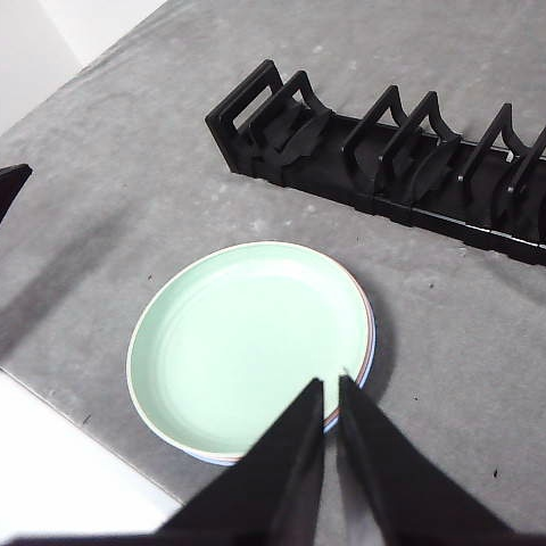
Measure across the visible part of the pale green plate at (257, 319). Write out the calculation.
True size ≈ 21.0 cm
Edges: (131, 392), (368, 303)
Size in the image = √((368 - 131)² + (392 - 303)²) = 253 px
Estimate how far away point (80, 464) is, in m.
0.436
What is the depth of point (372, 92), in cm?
66.2
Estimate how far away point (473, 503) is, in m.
0.073
